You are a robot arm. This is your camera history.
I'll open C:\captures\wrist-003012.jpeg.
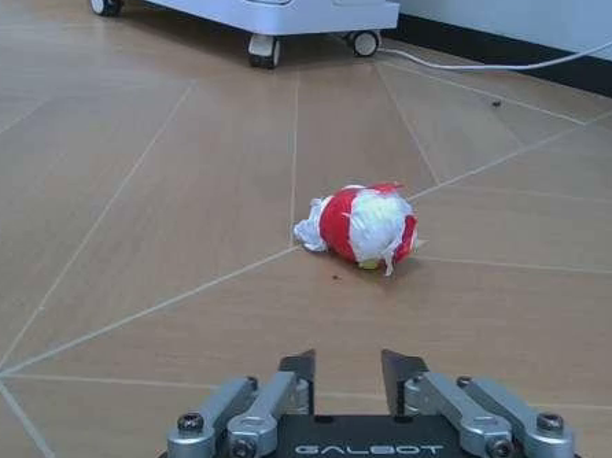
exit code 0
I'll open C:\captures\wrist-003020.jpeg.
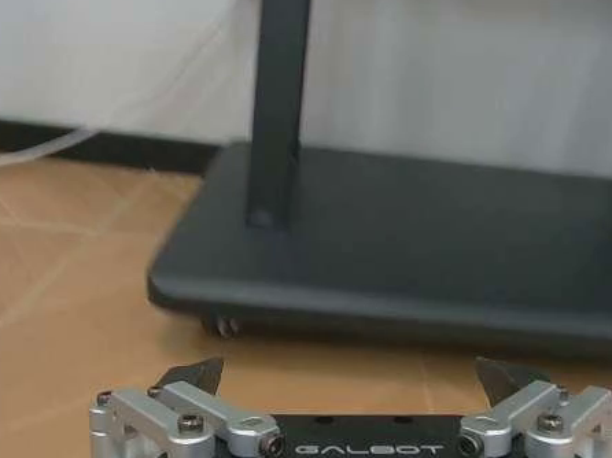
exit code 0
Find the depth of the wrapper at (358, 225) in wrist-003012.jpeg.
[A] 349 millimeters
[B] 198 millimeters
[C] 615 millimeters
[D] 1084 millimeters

A

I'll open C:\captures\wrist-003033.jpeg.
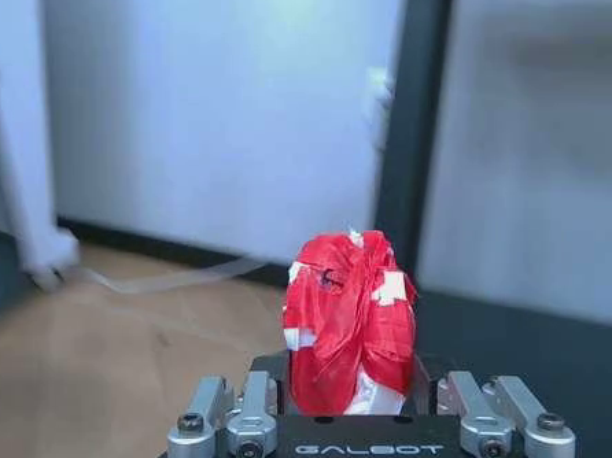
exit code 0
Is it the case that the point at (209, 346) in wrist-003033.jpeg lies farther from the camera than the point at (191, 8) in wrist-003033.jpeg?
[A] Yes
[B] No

B

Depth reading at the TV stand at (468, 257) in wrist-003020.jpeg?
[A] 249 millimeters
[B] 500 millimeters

B

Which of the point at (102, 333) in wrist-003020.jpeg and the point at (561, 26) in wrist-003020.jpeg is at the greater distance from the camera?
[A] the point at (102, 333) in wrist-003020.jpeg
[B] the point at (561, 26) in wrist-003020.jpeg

B

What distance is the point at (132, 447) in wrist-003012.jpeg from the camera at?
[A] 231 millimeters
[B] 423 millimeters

A

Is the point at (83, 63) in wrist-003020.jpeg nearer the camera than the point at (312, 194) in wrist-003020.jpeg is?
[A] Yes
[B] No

B

